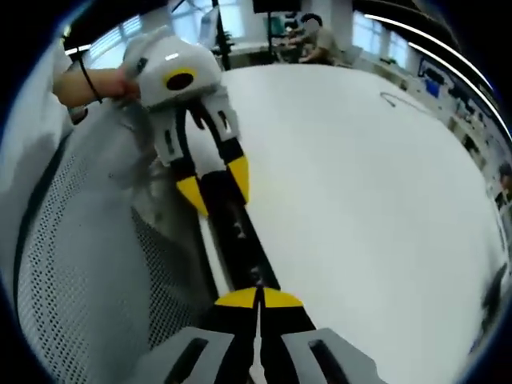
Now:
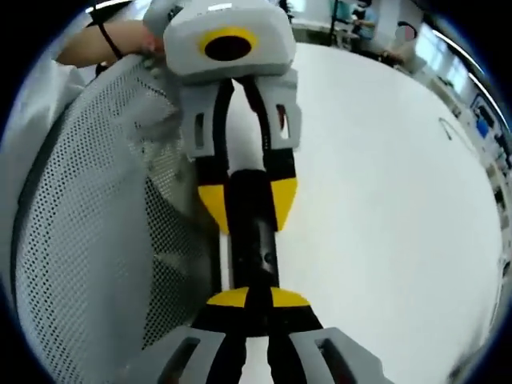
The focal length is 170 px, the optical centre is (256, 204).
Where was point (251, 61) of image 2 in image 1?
[194, 87]
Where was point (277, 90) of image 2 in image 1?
[215, 102]
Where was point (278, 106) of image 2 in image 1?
[218, 112]
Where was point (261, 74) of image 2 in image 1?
[202, 94]
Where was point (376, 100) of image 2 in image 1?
[311, 94]
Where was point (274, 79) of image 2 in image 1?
[212, 95]
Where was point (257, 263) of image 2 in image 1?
[229, 225]
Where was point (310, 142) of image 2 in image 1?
[256, 139]
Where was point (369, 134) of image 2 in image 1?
[306, 121]
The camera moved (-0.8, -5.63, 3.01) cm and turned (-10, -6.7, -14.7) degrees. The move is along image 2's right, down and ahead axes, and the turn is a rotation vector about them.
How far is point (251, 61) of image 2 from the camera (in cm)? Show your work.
In image 1: (194, 87)
Lens distortion: too large to triangulate
Estimated depth ~ 7.5 cm
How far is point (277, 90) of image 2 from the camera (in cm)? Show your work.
In image 1: (215, 102)
Lens distortion: too large to triangulate
Estimated depth ~ 9.9 cm
